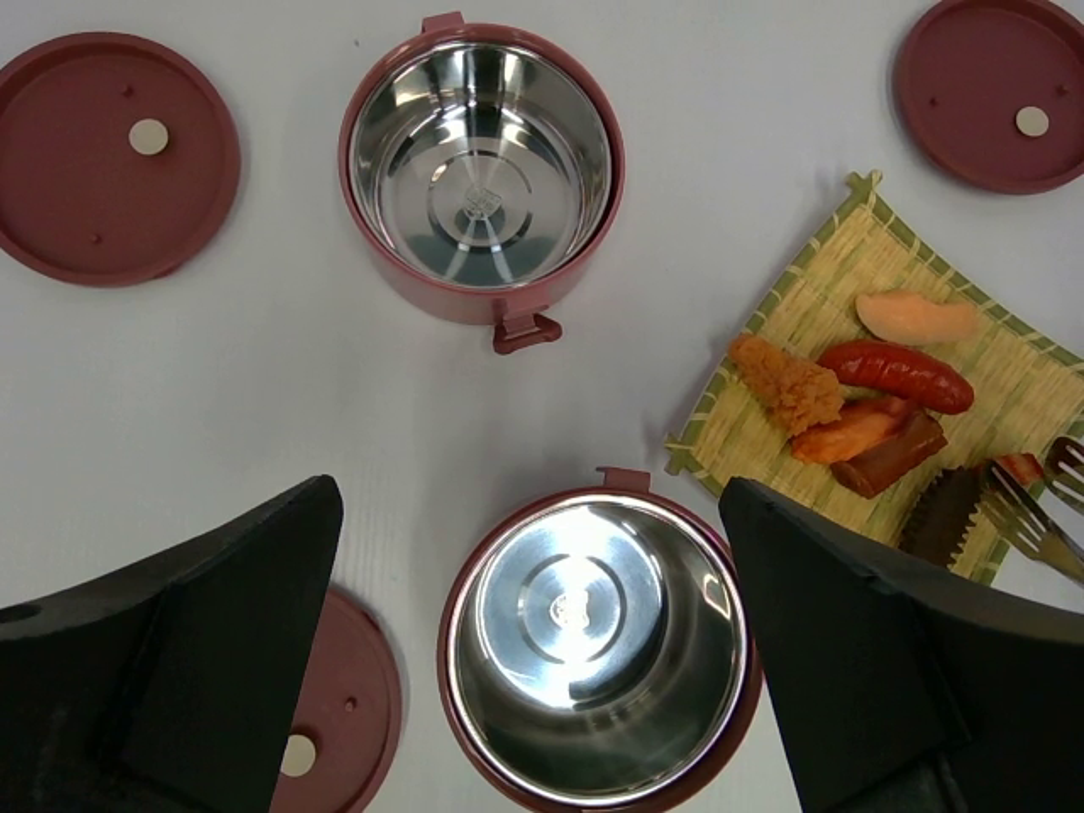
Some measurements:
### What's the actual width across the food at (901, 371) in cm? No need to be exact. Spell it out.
three centimetres

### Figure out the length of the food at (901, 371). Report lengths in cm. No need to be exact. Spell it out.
nine centimetres

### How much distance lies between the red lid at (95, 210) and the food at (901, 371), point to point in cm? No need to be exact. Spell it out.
forty-seven centimetres

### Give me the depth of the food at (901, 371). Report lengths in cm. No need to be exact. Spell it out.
thirty-eight centimetres

